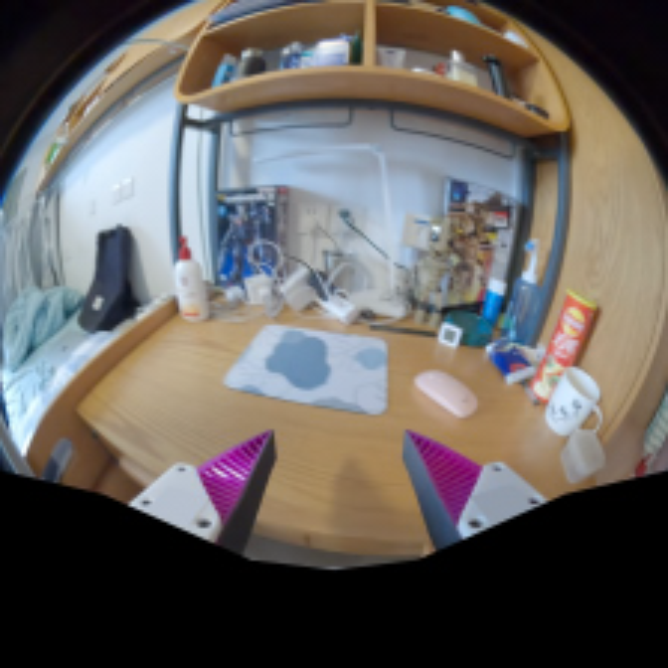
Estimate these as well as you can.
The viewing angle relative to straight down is 59°.
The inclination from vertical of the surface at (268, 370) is 89°.
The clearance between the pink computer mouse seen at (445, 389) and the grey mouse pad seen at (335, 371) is 4.7 cm.
